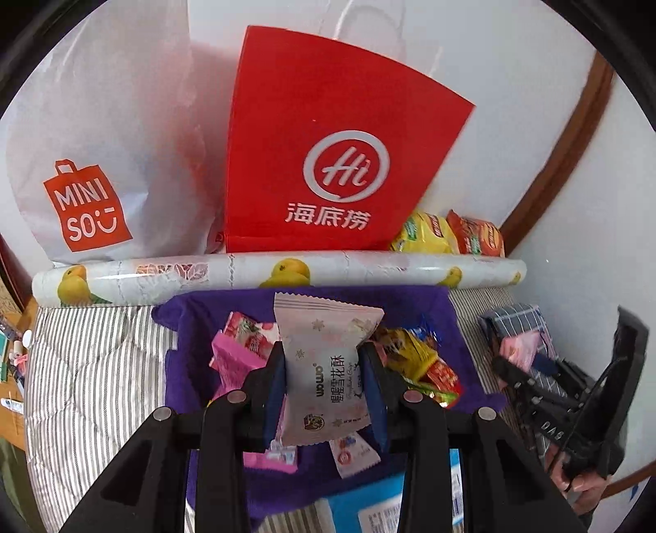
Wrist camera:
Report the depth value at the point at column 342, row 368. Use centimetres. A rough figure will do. 11 centimetres.
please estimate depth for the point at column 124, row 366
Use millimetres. 190 millimetres.
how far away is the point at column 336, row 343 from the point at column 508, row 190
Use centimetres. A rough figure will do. 62 centimetres.
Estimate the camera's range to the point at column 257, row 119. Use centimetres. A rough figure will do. 16 centimetres.
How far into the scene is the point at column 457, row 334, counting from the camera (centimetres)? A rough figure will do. 30 centimetres.
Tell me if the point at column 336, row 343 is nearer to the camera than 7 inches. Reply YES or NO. YES.
